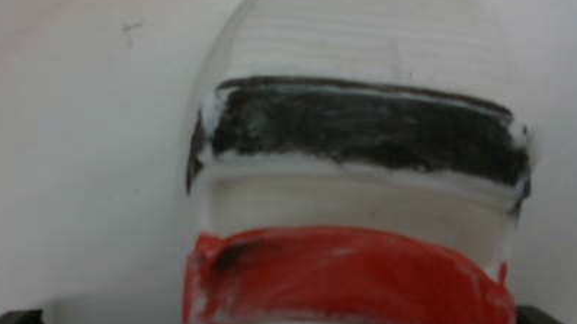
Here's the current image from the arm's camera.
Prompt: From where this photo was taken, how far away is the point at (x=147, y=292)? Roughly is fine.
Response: 13 centimetres

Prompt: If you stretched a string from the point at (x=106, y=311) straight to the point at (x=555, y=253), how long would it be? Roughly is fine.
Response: 9 centimetres

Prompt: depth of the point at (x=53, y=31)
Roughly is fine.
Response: 13 centimetres

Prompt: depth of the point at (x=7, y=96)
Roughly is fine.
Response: 13 centimetres

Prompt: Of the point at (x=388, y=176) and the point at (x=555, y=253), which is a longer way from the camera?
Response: the point at (x=555, y=253)

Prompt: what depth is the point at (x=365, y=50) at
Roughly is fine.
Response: 10 centimetres

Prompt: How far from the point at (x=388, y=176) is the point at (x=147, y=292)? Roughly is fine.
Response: 6 centimetres

